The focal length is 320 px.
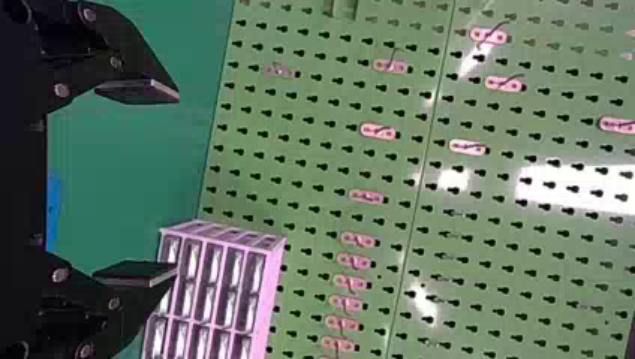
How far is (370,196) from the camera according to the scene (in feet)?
2.394

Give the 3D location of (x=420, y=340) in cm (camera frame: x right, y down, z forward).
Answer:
(23.7, 36.4, 73.6)

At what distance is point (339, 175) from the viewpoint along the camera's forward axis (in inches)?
28.92

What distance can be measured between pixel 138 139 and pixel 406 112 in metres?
0.532

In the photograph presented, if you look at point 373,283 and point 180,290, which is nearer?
point 180,290

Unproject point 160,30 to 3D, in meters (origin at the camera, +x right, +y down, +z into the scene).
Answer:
(-0.246, -0.240, 0.508)

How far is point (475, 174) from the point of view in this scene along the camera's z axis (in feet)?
2.328

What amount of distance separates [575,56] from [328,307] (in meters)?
0.771

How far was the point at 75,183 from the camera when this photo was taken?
40.2 centimetres

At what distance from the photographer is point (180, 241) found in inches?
24.14

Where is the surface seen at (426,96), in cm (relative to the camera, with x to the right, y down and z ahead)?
(24.7, -19.3, 72.8)

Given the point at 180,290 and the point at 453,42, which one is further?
the point at 453,42

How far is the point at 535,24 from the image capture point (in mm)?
694

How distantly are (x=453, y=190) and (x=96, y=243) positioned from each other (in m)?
0.681

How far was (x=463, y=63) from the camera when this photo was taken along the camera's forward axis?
0.707 m

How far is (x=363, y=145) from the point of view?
2.390 ft

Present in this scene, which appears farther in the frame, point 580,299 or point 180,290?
point 580,299

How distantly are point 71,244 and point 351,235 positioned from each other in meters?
0.511

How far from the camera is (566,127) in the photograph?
2.269 ft

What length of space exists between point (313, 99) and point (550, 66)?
52.8 centimetres

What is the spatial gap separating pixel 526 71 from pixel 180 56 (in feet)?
2.331
